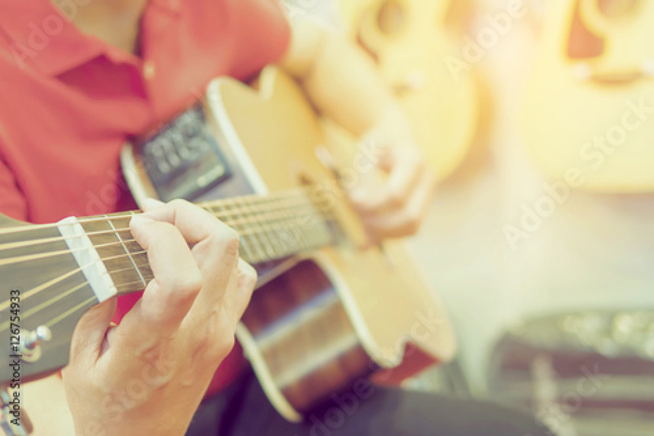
As the crow flies, the guitar neck located at x=242, y=214 to the guitar body located at x=323, y=284 is 148 millimetres.
Measured point to point, point x=263, y=352 and point x=20, y=121 are 292 millimetres apart.
In camera coordinates, the guitar body located at x=323, y=284 has a depth of 784 millimetres.
The distance between the camera and the guitar neck located at x=242, y=214 comes out to 667 millimetres.
Point x=20, y=121 is at a depth of 635 millimetres.
The nearer to the camera, of point x=263, y=352 and point x=46, y=132, is point x=46, y=132.
